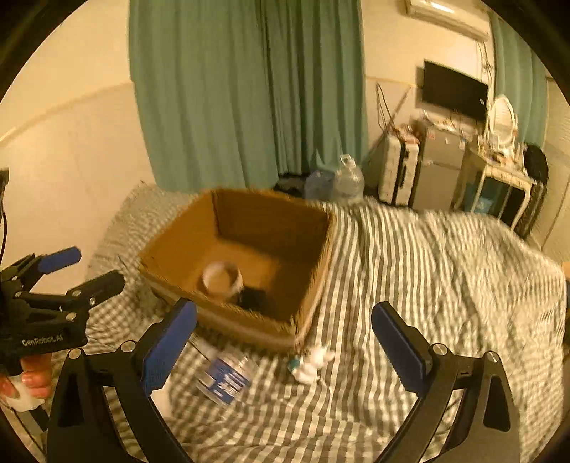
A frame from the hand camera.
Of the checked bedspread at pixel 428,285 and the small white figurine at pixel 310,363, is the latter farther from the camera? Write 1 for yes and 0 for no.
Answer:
0
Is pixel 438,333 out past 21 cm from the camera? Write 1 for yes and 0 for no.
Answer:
1
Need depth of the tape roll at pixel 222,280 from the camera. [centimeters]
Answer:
44.4 cm
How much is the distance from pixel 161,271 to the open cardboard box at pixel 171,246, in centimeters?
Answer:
5.3 cm
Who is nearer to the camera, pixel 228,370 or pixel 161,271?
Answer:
Pixel 228,370
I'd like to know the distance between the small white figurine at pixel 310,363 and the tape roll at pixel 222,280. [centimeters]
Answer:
24.9 cm
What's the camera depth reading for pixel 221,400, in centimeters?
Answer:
25.3 cm
